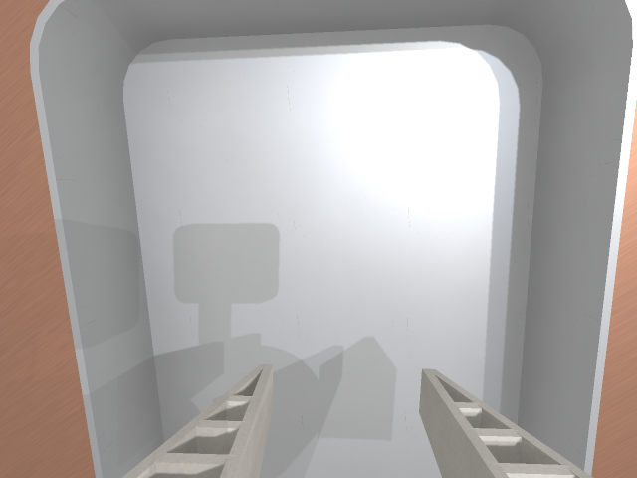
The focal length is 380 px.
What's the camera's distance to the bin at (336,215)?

0.185m

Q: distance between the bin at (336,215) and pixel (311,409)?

0.107m

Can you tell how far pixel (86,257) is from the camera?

0.150m

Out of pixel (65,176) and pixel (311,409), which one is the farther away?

pixel (311,409)

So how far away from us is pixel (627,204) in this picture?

0.181m

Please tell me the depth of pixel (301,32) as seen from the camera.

0.169m

